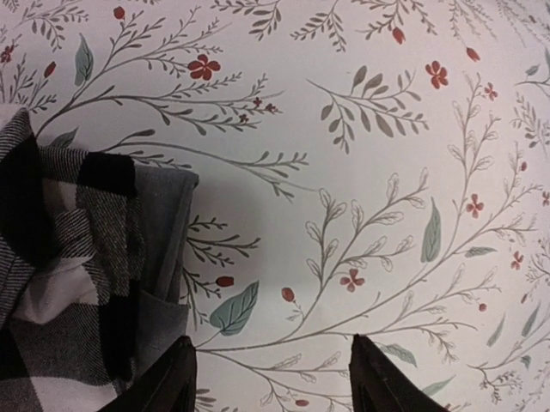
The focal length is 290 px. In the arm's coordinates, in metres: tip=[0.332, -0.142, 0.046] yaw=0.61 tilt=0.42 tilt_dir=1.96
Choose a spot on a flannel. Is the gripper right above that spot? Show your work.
Flannel: pixel (67, 348)
Where the gripper would land: (265, 305)
Offset right in the image ≈ -0.076 m
Offset up in the image ≈ -0.001 m
Image right, in the arm's axes = (cos(yaw), sin(yaw)) = (cos(0.61), sin(0.61)) = (0.820, 0.573)
Image up, in the arm's axes = (-sin(yaw), cos(yaw)) = (-0.573, 0.820)
Move = offset right × image right + offset up × image up = -0.076 × (0.820, 0.573) + (-0.001) × (-0.573, 0.820) = (-0.062, -0.044) m
New position = tip + move = (0.332, -0.142) + (-0.062, -0.044) = (0.270, -0.186) m
Distance to move = √((-0.062)² + (-0.044)²) = 0.076 m
Lined up (within 0.02 m)? 0.076 ≥ 0.02, so no
